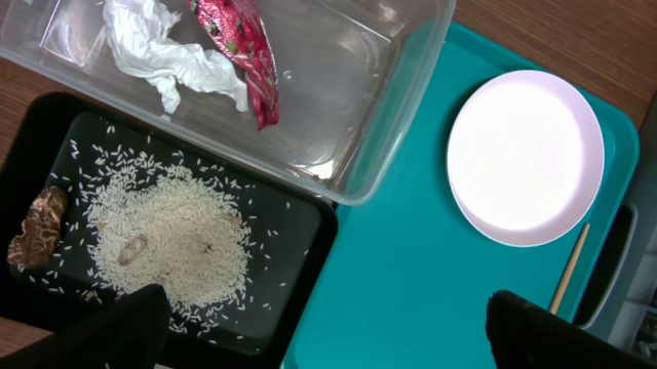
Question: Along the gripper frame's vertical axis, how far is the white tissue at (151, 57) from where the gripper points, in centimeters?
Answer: up by 4.8cm

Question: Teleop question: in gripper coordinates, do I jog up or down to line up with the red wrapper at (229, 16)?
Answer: up

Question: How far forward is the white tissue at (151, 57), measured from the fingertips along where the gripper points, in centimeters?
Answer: 21.1cm

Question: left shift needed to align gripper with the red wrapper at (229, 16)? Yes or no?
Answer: yes

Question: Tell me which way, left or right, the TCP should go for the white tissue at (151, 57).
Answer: left

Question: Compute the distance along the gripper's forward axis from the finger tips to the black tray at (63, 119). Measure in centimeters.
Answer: 21.6cm

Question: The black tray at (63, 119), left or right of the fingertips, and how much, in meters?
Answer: left by 0.237m

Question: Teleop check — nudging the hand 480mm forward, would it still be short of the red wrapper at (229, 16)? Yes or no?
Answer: no

